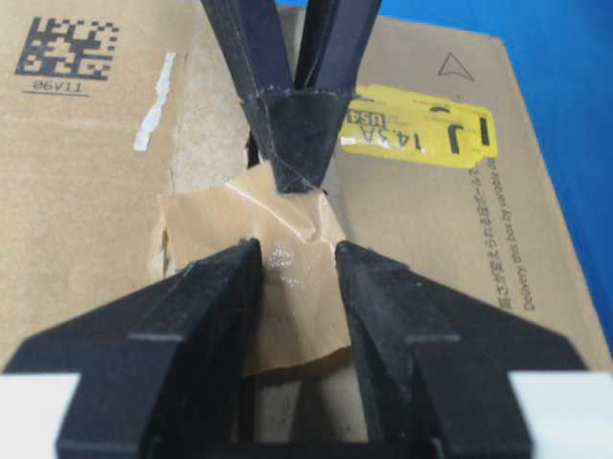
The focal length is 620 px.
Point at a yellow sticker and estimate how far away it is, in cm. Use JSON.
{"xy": [393, 123], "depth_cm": 21.5}
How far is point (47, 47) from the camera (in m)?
0.215
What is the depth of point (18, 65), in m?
0.208
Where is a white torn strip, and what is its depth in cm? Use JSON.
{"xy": [149, 123], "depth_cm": 20.1}
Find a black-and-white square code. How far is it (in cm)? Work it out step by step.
Position in the image: (64, 48)
Edge pixels: (24, 45), (113, 52)
Apparent size = sqrt((113 - 24)**2 + (52 - 45)**2) = 89 px
Actual size ~ 3.0 cm
Distance from the camera = focal length * actual size / apparent size = 620 * 3.0 / 89 = 20.9 cm
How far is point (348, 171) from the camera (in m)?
0.200
